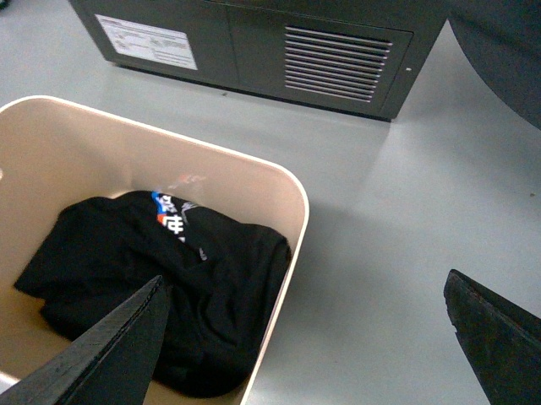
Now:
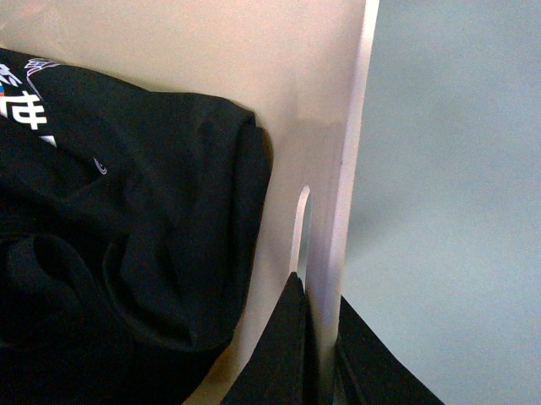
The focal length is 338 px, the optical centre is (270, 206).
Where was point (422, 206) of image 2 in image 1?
[406, 294]
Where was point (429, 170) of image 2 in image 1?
[413, 269]
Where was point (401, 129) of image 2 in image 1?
[393, 238]
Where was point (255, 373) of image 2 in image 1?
on the gripper
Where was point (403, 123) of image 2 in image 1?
[395, 234]
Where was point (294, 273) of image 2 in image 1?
on the gripper
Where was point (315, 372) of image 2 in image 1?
on the gripper
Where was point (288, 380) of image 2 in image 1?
on the gripper
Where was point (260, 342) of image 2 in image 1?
on the gripper
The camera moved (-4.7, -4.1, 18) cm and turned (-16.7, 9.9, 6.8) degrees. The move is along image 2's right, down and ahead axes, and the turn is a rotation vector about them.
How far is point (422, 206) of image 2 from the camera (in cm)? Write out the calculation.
In image 1: (406, 294)
Lens distortion: small
With the camera's turn undone = (406, 294) rotated by (16.7, -9.9, -6.8) degrees = (342, 180)
Shift in x = 342 - 422 = -80 px
Pixels from centre = 342 - 270 = 72 px
Depth = (focal length * move right - pixels from centre * move ahead) / shift = (338 * (-4.7) - 72 * 18) / (-80) = (-1588.6 - 1296) / (-80) = -2884.6 / (-80) = 36.1 cm
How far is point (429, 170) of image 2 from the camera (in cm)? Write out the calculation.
In image 1: (413, 269)
Lens distortion: small
With the camera's turn undone = (413, 269) rotated by (16.7, -9.9, -6.8) degrees = (348, 156)
Shift in x = 348 - 429 = -81 px
Pixels from centre = 348 - 270 = 78 px
Depth = (focal length * move right - pixels from centre * move ahead) / shift = (338 * (-4.7) - 78 * 18) / (-81) = (-1588.6 - 1404) / (-81) = -2992.6 / (-81) = 36.9 cm
